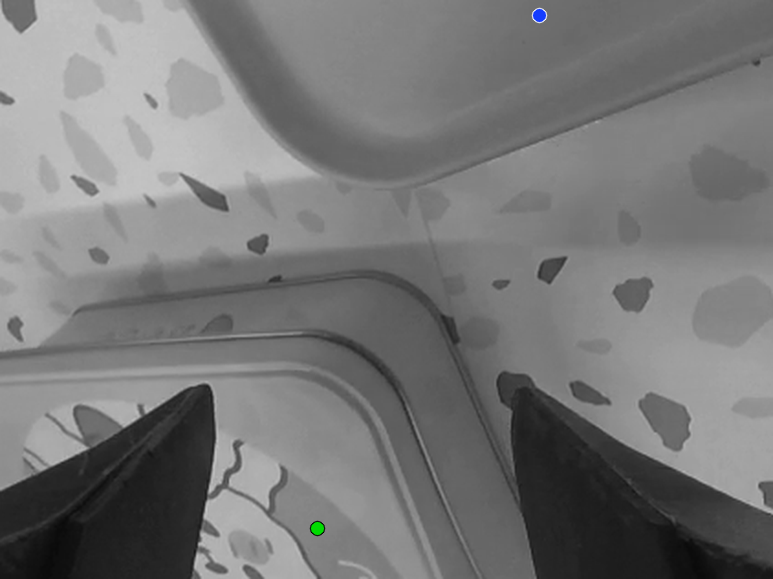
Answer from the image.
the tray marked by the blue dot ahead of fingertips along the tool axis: 6 cm
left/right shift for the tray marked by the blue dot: right: 4 cm
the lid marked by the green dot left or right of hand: left
